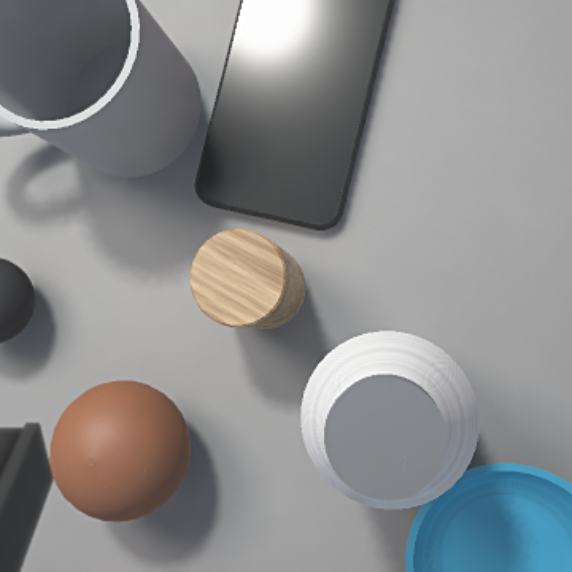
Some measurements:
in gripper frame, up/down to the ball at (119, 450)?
Down by 119 mm.
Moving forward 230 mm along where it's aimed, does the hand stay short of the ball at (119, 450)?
Nope.
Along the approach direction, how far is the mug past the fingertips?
263 mm.
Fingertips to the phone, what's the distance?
235 mm.
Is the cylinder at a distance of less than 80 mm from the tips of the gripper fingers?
Nope.
